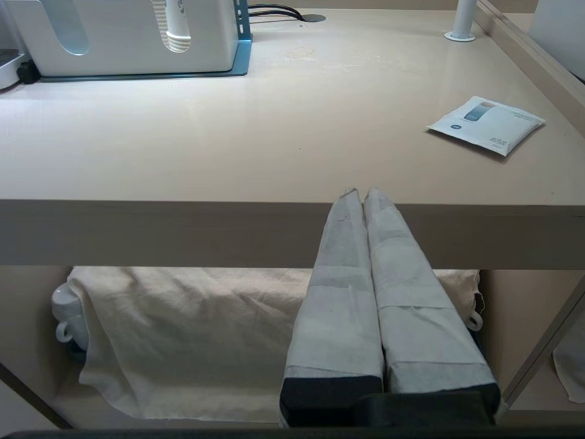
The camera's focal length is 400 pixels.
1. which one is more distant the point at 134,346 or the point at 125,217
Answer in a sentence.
Given the point at 134,346 and the point at 125,217, the farther one from the lens is the point at 134,346.
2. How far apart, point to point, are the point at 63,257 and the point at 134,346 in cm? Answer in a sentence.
From the point at 63,257 to the point at 134,346 it is 34.5 cm.
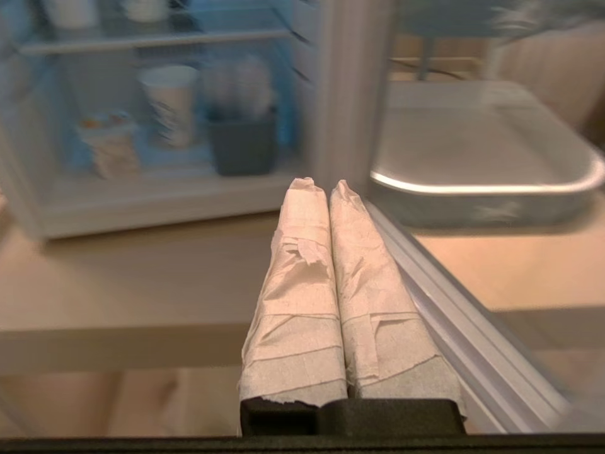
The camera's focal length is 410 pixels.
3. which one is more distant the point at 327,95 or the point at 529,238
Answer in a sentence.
Given the point at 327,95 and the point at 529,238, the farther one from the lens is the point at 529,238.
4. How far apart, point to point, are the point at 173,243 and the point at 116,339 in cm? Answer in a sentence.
From the point at 173,243 to the point at 116,339 it is 13.0 cm.
